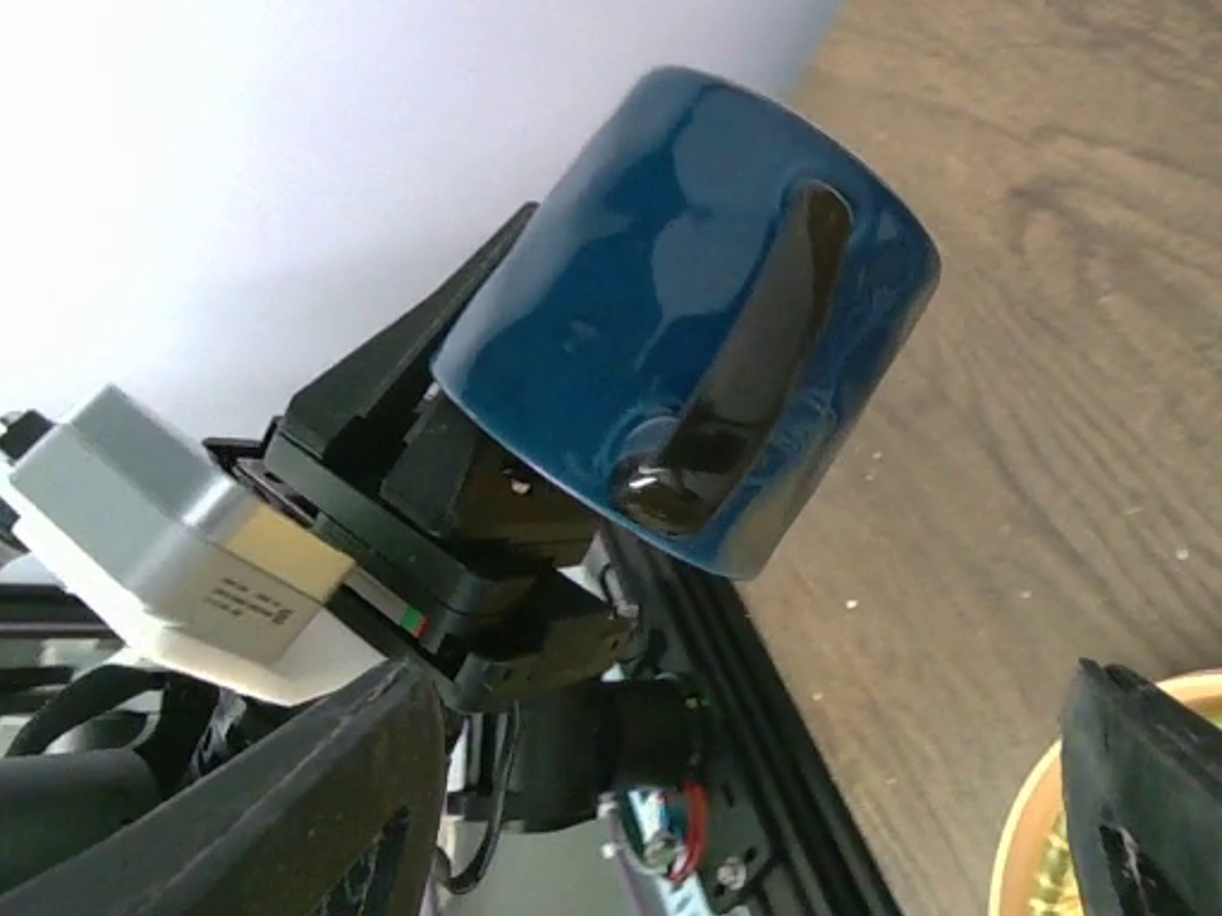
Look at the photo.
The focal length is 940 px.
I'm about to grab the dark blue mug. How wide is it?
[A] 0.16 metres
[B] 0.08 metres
B
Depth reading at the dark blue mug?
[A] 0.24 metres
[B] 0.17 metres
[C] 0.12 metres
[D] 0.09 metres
B
